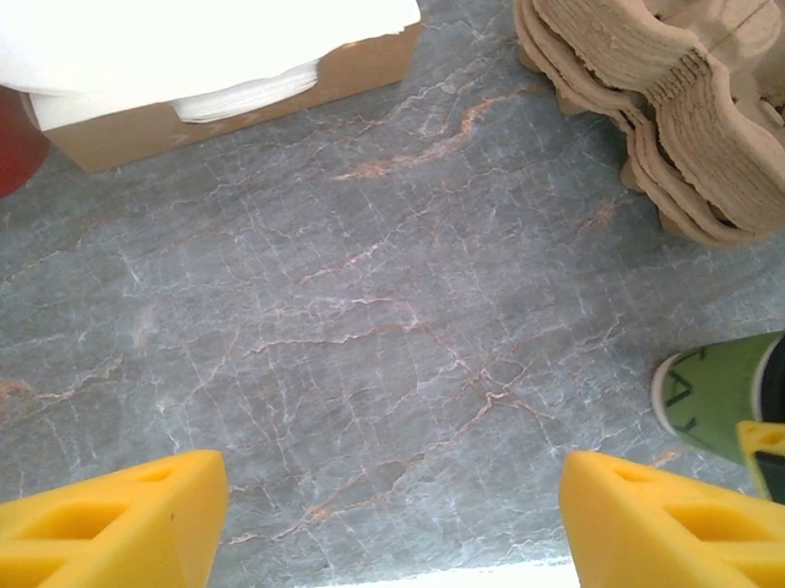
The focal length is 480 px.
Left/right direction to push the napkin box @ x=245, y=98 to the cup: right.
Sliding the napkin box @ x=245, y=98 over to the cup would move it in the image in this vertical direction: down.
